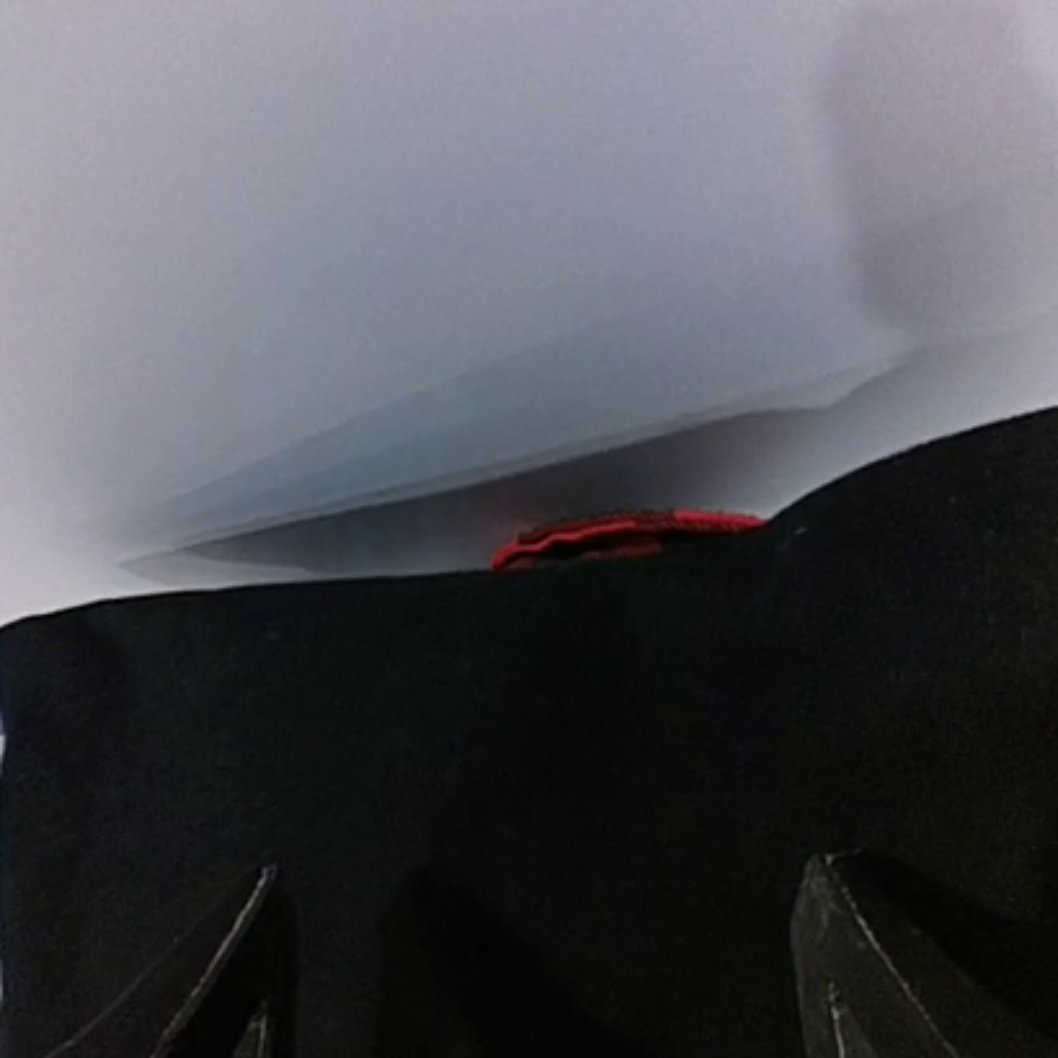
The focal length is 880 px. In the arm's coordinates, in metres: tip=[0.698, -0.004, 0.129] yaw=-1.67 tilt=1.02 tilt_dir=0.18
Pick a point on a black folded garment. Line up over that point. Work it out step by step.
Black folded garment: pixel (610, 700)
Spot straight below the gripper: (624, 915)
Offset right in the image ≈ -0.001 m
Offset up in the image ≈ 0.034 m
Image right, in the arm's axes = (cos(yaw), sin(yaw)) = (cos(-1.67), sin(-1.67)) = (-0.099, -0.995)
Image up, in the arm's axes = (-sin(yaw), cos(yaw)) = (0.995, -0.099)
Move = offset right × image right + offset up × image up = -0.001 × (-0.099, -0.995) + 0.034 × (0.995, -0.099) = (0.034, -0.002) m
Target = tip + move = (0.698, -0.004) + (0.034, -0.002) = (0.732, -0.006) m
Length of the move = √(0.034² + (-0.002)²) = 0.034 m
Lined up to begin with (within 0.02 m)? 0.034 ≥ 0.02, so no
